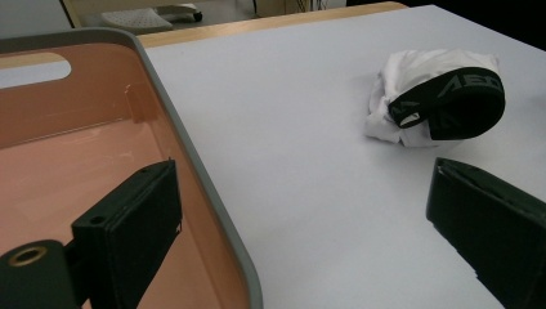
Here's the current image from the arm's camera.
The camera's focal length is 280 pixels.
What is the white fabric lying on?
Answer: On the white table
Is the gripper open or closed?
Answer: The gripper is open.
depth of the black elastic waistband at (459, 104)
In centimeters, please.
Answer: 24.1 centimetres
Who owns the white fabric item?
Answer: I can't tell from the photo who owns it.
